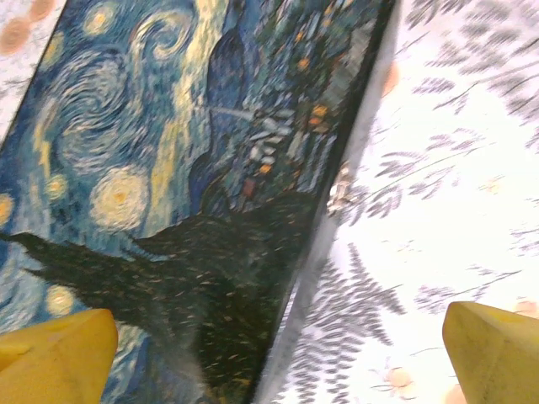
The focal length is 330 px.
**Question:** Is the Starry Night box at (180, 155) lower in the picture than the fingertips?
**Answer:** no

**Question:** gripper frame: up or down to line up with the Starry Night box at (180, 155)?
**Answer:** up

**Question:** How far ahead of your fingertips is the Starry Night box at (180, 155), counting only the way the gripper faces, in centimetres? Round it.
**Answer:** 7 centimetres

